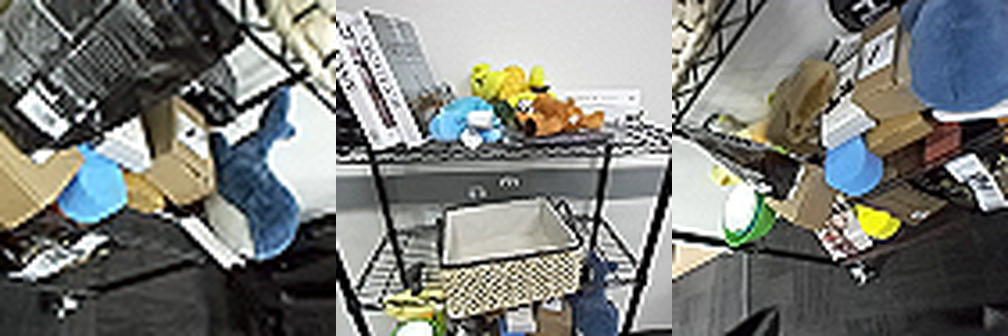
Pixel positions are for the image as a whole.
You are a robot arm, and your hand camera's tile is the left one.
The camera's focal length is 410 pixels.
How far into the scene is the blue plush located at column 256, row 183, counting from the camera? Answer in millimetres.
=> About 780 millimetres from the camera.
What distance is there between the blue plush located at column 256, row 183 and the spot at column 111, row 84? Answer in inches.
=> About 15.9 inches apart.
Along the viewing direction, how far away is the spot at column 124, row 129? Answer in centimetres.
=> I'd estimate 69.4 centimetres.
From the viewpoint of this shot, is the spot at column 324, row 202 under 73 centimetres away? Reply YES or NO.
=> NO.
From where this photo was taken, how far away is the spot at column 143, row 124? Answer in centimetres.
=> 82.5 centimetres or so.
